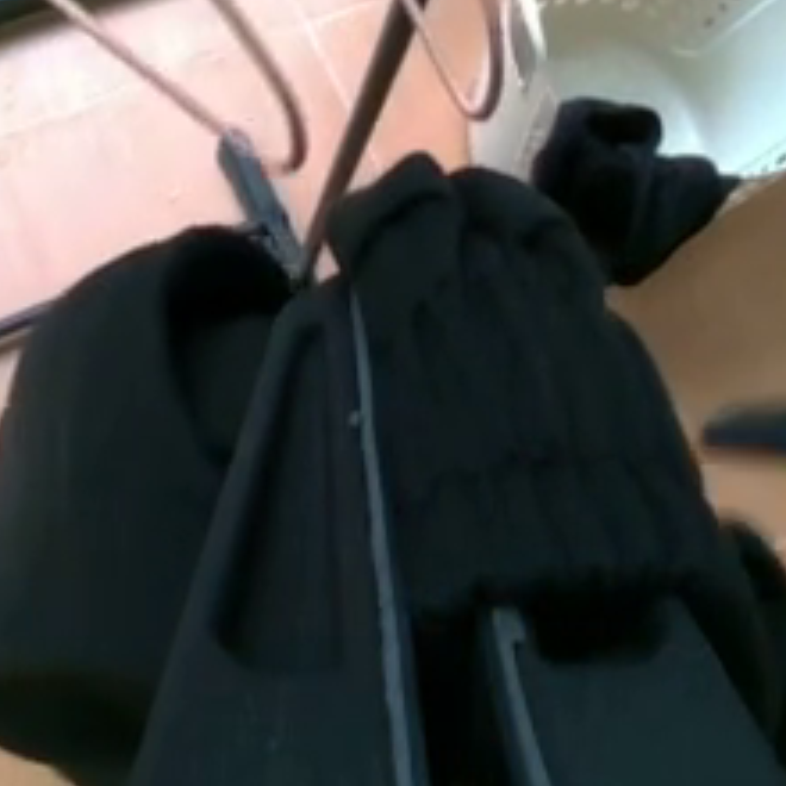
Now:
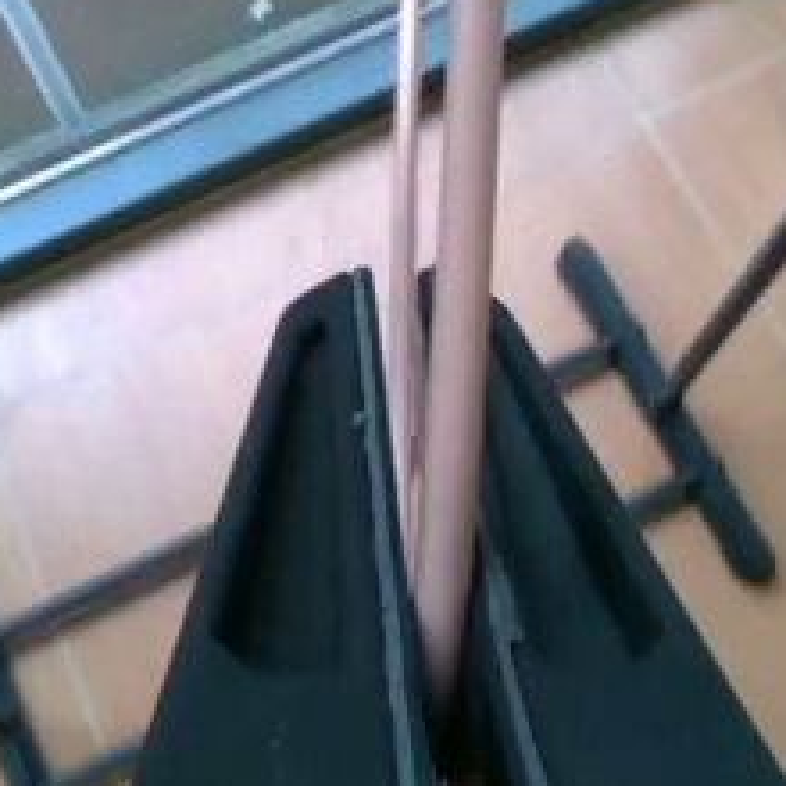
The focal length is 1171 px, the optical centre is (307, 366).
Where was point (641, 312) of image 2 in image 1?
[287, 198]
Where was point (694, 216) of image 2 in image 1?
[345, 116]
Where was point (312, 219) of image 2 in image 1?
out of view
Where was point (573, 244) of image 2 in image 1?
[232, 134]
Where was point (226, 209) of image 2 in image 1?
out of view
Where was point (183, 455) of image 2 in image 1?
out of view
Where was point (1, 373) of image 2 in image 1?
out of view
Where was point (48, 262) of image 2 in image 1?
out of view
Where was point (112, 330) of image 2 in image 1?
out of view
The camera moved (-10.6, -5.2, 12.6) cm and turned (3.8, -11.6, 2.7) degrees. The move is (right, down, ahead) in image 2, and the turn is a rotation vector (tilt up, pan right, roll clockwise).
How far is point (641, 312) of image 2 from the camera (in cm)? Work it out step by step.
Match in image 1: (287, 198)
Lens distortion: small
Corrected for the turn = (287, 198) rotated by (-3.8, 11.6, -2.7) degrees = (520, 270)
Shift in x = 520 − 641 = -121 px
Pixels from centre = 520 − 307 = 213 px
Depth = (focal length × move right − pixels from centre × move ahead) ÷ shift = (1171 × (-10.6) − 213 × 12.6) ÷ (-121) = (-12412.6 − 2683.8) ÷ (-121) = -15096.4 ÷ (-121) = 124.8 cm
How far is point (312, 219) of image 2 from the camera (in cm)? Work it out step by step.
Match in image 1: out of view, so can't triangulate
Depth by eye ≈ 132.5 cm
